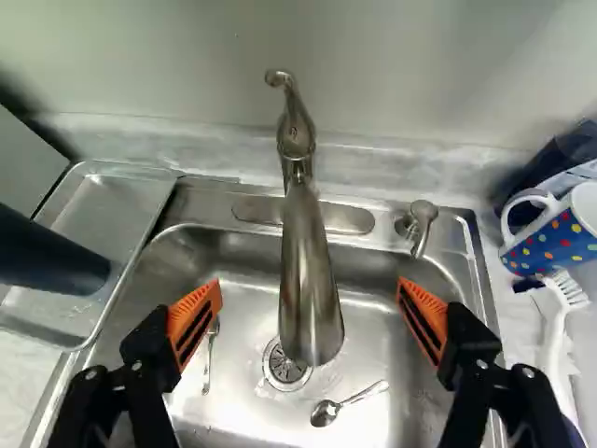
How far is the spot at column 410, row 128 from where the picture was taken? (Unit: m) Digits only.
0.346
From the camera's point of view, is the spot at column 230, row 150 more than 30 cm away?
yes
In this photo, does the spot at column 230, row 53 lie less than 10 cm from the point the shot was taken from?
no
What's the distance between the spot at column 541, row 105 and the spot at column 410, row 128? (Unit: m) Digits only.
0.162
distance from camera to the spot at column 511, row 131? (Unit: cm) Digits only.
32.3
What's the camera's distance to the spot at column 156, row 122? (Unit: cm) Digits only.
39.6
